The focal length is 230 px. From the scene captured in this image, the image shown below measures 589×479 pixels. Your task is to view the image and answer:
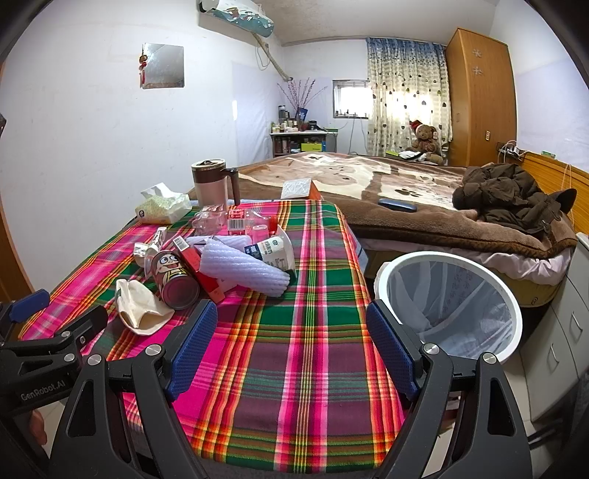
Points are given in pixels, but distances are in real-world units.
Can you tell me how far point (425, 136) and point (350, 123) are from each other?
0.925 metres

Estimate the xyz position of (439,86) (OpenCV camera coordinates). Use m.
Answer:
(1.679, -1.773, 1.640)

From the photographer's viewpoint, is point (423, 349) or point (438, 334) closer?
point (423, 349)

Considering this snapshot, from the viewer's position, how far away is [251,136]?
2.191 m

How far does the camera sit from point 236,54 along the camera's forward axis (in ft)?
5.282

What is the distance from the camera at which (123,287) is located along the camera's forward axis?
0.773 ft

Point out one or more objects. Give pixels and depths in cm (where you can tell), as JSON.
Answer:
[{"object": "bed", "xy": [405, 199]}, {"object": "white lined bin", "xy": [453, 302], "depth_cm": 34.0}]

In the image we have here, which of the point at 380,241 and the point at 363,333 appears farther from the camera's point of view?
the point at 380,241

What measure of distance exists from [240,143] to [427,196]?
1.801 metres

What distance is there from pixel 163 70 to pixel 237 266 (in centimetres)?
171.4

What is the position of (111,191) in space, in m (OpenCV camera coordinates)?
(-1.080, -0.334, 1.047)

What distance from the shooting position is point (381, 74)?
1914 mm

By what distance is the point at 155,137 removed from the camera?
1.239 meters

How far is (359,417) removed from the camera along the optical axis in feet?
0.457

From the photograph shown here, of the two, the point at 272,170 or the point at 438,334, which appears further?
the point at 272,170

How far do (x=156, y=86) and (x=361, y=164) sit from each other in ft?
5.104

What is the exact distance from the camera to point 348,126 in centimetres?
245.6

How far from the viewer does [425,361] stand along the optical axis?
0.214 ft
